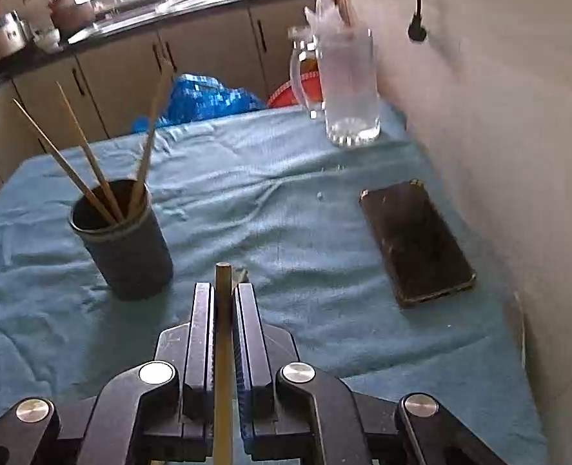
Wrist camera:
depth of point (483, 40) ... 46 cm
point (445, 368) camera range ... 29 cm
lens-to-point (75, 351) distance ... 34 cm
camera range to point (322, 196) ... 47 cm
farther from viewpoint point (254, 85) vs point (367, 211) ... point (254, 85)
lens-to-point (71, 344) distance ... 34 cm
